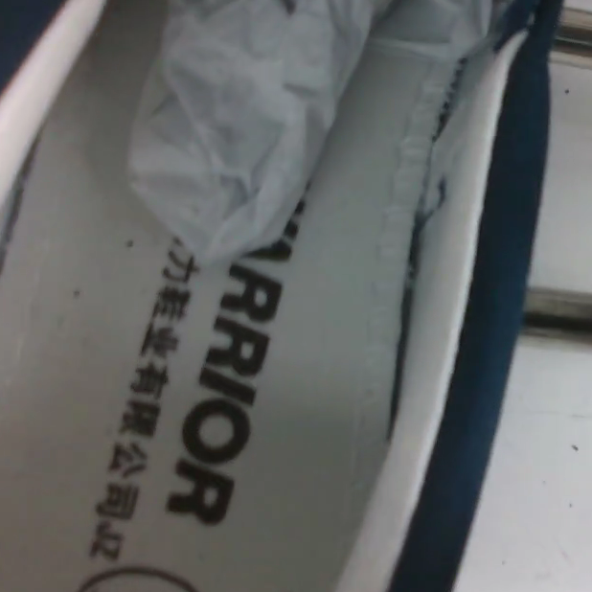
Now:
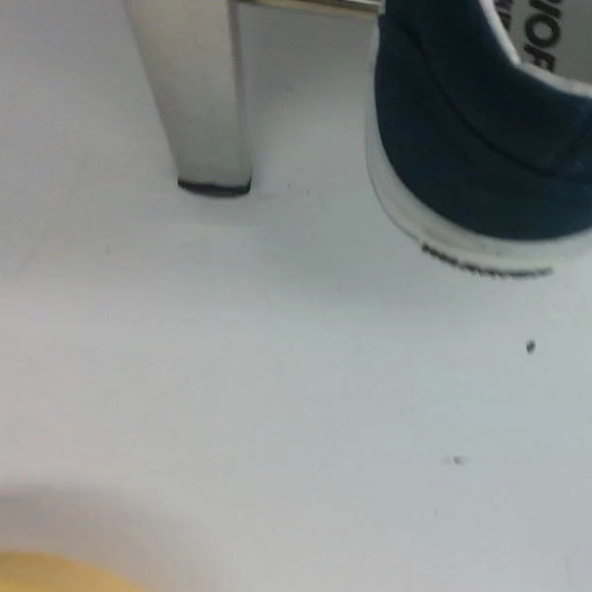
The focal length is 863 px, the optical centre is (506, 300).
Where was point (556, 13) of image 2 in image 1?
[261, 329]
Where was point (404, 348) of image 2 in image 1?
out of view
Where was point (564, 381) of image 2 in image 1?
out of view
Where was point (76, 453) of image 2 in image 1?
out of view
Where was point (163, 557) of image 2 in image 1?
out of view
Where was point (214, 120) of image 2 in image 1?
out of view
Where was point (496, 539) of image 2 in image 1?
out of view
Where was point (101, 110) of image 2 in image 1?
out of view
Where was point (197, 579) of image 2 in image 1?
out of view
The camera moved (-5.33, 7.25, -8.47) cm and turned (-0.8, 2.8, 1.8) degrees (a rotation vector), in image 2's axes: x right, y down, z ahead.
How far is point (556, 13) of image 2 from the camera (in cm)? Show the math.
Same point in image 1: (261, 329)
Lens distortion: small
Corrected for the turn = (261, 329) rotated by (0.8, -2.8, -1.8) degrees = (216, 326)
Disparity in x = 216 − 556 = -340 px
Pixels from centre = 216 − 506 = -290 px
Depth = (focal length × move right − pixels from centre × move ahead) ÷ disparity = (863 × (-5.33) − (-290) × (-8.47)) ÷ (-340) = (-4599.79 − 2456.3) ÷ (-340) = -7056.09 ÷ (-340) = 20.8 cm
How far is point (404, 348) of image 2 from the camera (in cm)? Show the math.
Same point in image 1: out of view, so can't triangulate
Estimated depth ≈ 28.0 cm
